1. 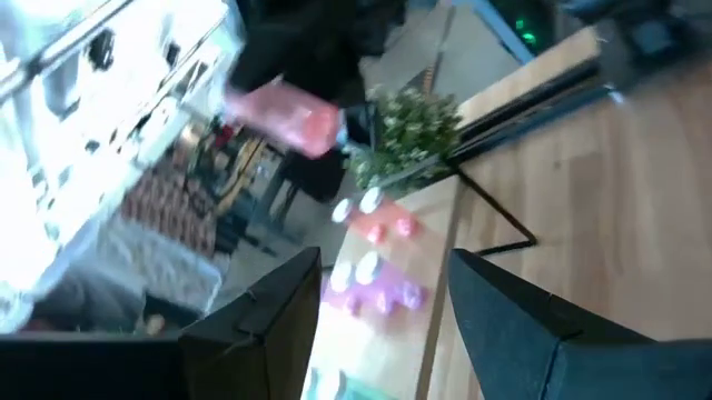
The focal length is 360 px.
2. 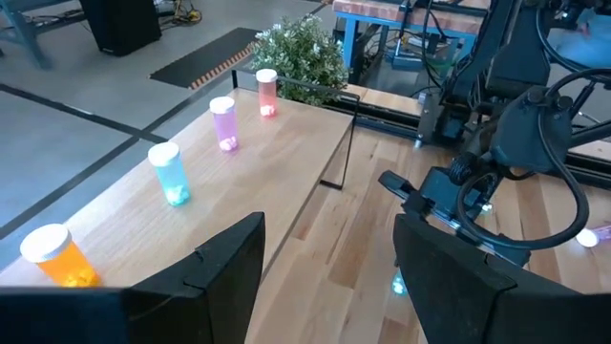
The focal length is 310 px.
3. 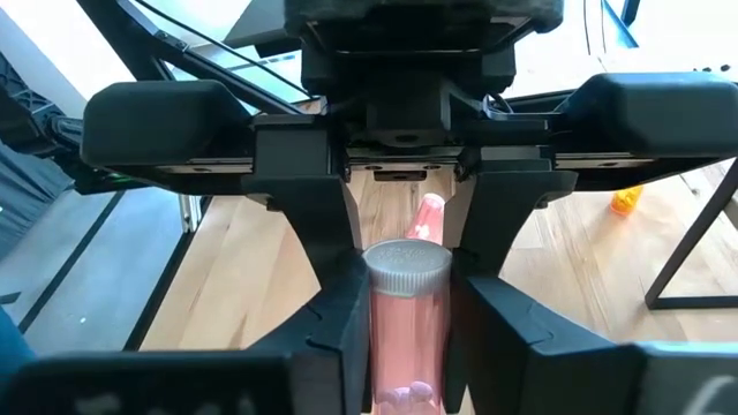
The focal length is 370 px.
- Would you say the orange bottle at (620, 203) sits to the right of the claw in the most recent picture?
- yes
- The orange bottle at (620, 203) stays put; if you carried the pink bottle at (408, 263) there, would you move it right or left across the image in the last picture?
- right
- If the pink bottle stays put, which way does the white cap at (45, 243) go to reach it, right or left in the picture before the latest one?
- right
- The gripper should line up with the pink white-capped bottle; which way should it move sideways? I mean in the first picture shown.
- left
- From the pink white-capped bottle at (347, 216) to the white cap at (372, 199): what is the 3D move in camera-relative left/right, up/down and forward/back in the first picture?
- right by 26mm / up by 19mm / back by 42mm
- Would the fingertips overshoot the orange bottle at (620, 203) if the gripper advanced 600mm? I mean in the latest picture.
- yes
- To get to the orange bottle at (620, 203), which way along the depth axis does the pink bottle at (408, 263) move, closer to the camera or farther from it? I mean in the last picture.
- farther
